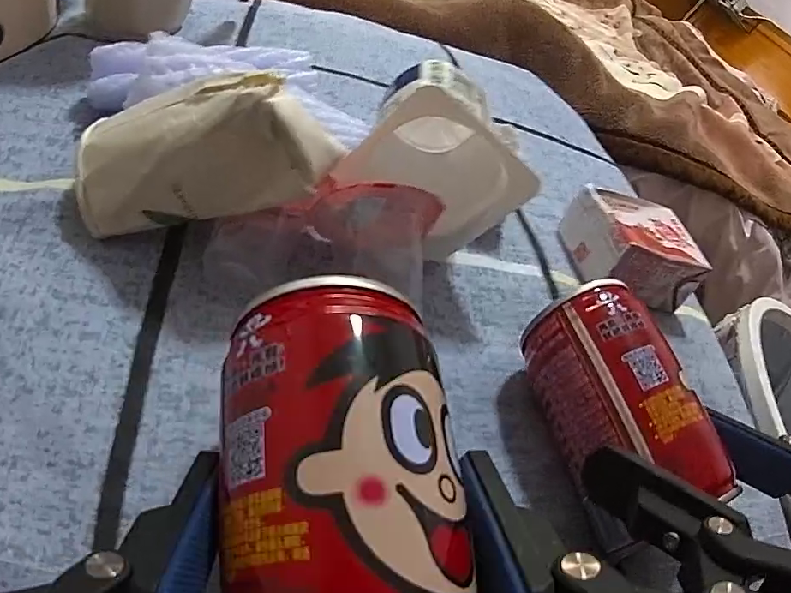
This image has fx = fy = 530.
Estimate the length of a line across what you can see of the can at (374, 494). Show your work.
Actual size ≈ 4.5 cm
Edges: (219, 511), (461, 485)
Size in pixels = √((461 − 219)² + (511 − 485)²) = 243 px
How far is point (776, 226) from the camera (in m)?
0.645
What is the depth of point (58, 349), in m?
0.144
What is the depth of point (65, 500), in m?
0.119
